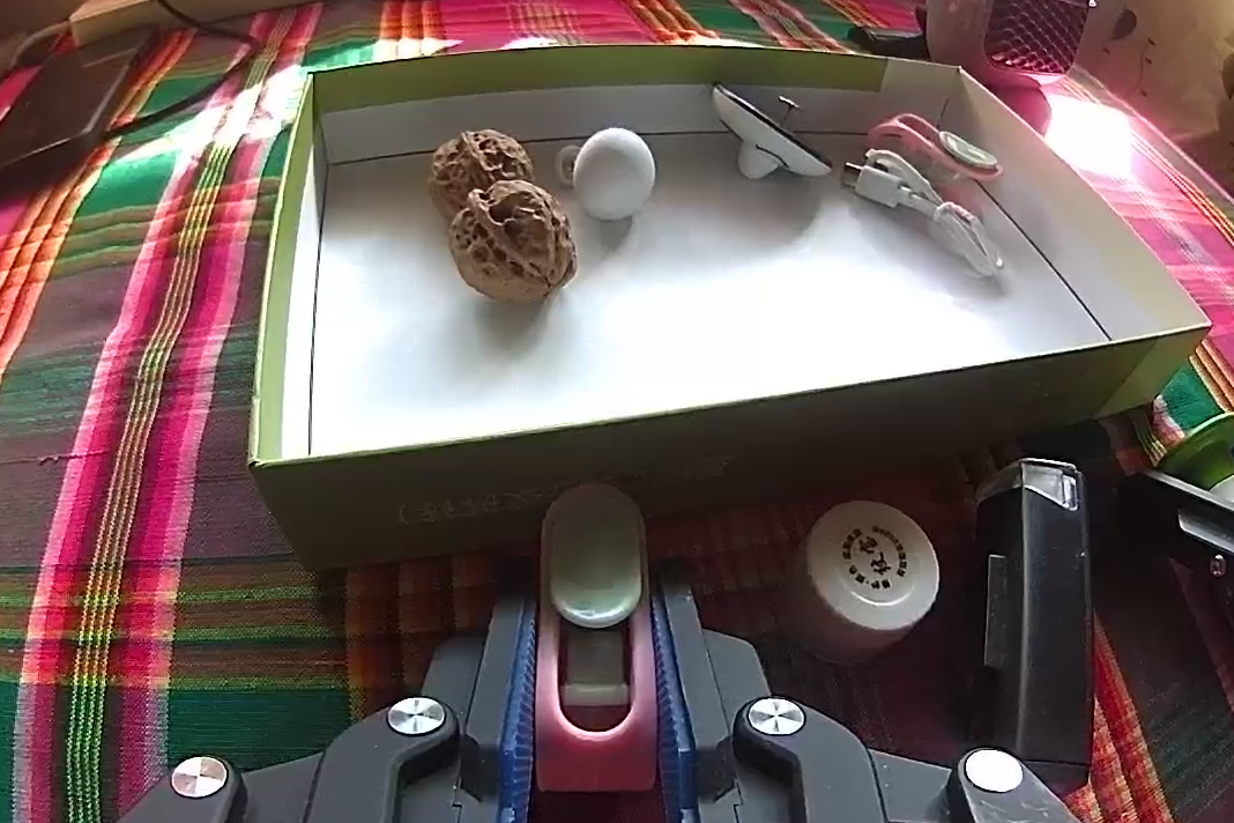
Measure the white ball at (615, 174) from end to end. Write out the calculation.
Physical size ~ 2.5 cm
Edge pixels: (593, 134), (636, 213)
Size in the image = sqrt((636 - 593)**2 + (213 - 134)**2) = 90 px
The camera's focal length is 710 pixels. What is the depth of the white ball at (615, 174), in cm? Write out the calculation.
Distance from the camera = focal length * physical size / size in the image = 710 * 2.5 / 90 = 19.7 cm
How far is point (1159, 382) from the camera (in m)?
0.163
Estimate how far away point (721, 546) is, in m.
0.138
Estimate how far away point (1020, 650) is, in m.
0.101
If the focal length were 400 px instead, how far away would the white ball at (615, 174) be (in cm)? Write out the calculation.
Distance from the camera = focal length * physical size / size in the image = 400 * 2.5 / 90 = 11.1 cm
